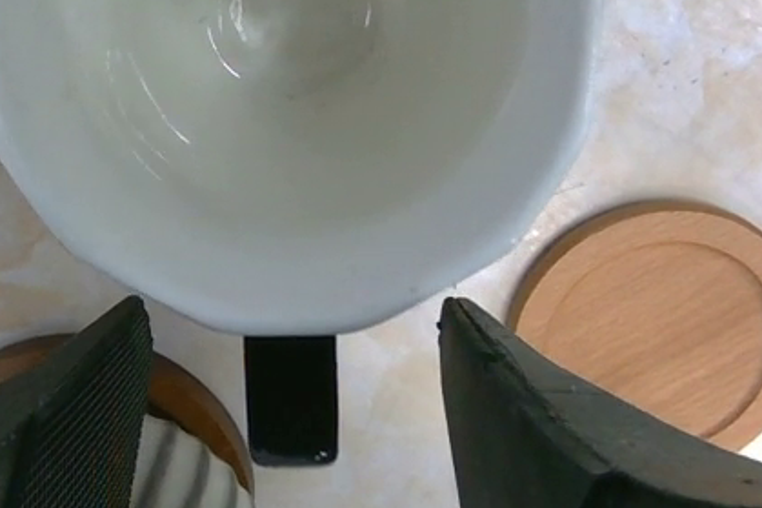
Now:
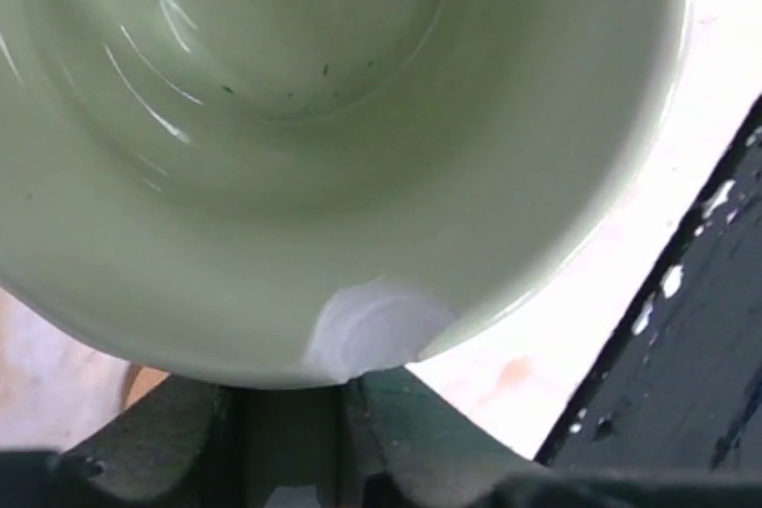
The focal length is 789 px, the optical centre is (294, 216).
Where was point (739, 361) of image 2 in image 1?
out of view
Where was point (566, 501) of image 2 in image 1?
on the gripper
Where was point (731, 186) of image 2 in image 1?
out of view
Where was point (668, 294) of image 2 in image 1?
out of view
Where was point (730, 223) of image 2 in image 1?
out of view
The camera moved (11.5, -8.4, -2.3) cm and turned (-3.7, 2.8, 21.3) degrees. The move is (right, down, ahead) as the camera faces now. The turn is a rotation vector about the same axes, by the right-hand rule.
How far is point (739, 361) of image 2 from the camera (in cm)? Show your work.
Same point in image 1: out of view, so can't triangulate
Depth by eye ~ 28.7 cm
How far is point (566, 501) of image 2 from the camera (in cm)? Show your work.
Same point in image 1: it moves with the camera, so can't triangulate
Depth by eye ~ 3.3 cm
